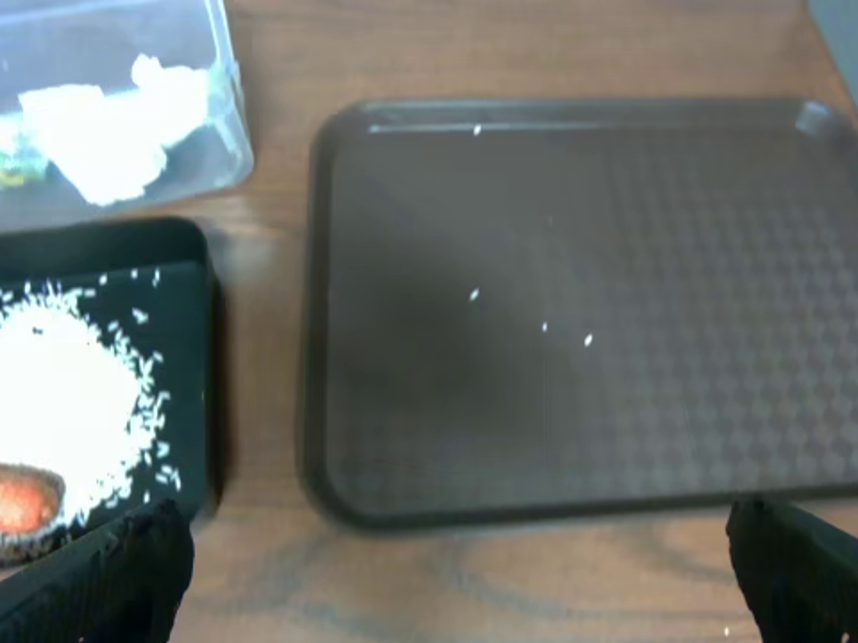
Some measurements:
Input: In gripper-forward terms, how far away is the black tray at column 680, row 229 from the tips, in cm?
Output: approximately 31.9 cm
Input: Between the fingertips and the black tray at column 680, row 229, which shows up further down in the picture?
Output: the fingertips
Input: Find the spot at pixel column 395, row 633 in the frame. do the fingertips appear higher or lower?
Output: higher
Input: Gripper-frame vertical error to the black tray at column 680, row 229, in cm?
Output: 4.7 cm down
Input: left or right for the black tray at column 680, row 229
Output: right
